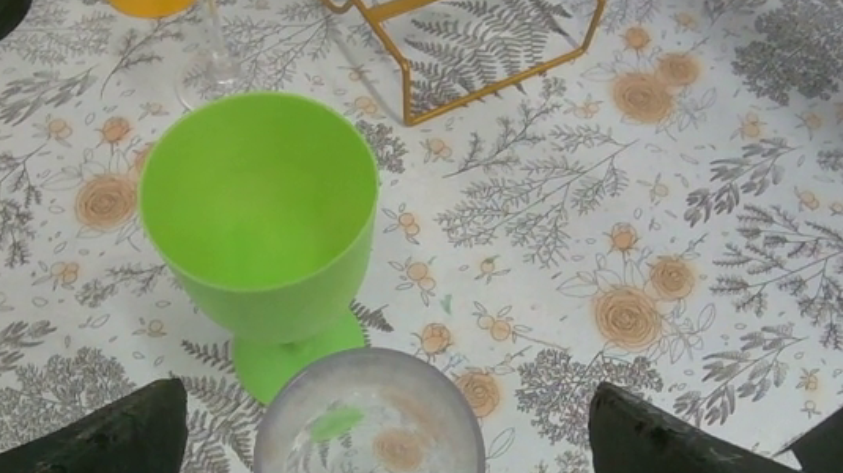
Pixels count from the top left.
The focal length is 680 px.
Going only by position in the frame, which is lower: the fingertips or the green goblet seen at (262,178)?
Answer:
The fingertips.
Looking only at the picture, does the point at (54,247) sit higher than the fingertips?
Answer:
Yes.
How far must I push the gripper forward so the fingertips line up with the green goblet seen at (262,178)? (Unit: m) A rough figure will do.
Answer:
Around 0.14 m.
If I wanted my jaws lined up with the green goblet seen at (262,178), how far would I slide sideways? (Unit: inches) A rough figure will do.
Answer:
Left 2 in.
